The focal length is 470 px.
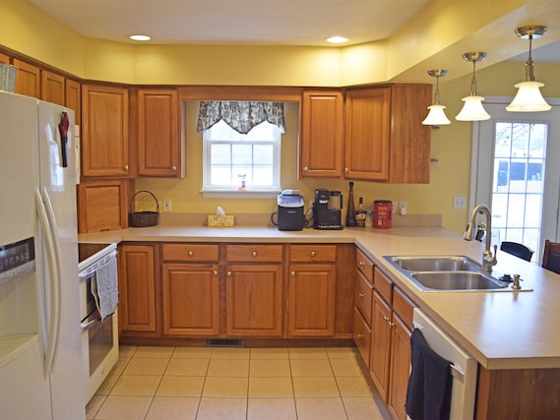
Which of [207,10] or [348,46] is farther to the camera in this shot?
[348,46]

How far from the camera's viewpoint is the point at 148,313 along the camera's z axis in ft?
11.7

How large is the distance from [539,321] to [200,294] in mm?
2382

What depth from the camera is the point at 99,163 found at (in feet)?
11.6

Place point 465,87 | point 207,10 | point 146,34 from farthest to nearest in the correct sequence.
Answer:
point 465,87 → point 146,34 → point 207,10

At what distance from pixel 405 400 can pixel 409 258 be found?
0.94 metres

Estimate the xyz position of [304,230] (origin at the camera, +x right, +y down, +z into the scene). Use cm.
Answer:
(20, 17, 380)

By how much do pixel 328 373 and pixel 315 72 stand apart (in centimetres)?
225

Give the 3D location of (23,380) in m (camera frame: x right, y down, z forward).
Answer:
(-0.93, 0.62, 1.68)

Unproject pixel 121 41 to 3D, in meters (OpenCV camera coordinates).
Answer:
(-1.21, -1.28, 3.56)

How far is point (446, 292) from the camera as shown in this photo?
7.03ft

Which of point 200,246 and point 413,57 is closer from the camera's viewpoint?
point 413,57

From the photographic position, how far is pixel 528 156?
4.18 m

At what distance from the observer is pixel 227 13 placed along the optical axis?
113 inches

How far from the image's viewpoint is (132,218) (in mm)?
3866

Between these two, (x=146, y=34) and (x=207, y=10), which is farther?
(x=146, y=34)

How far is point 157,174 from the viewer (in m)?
3.78

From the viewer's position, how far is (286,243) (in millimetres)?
3538

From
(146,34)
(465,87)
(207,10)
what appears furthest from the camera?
(465,87)

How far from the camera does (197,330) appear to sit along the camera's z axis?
3594 mm

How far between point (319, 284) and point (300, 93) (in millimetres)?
1513

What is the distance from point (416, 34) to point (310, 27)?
0.70m

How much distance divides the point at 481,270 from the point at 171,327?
224cm
